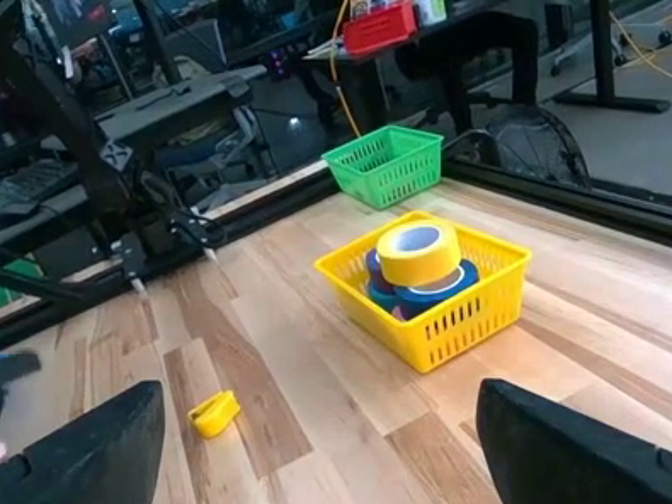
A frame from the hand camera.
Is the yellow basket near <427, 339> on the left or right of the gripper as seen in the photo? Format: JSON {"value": "right"}
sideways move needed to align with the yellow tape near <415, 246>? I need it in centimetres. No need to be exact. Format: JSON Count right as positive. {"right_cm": 10}
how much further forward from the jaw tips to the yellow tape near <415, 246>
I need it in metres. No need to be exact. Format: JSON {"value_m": 0.32}
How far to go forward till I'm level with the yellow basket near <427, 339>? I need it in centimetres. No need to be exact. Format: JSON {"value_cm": 25}
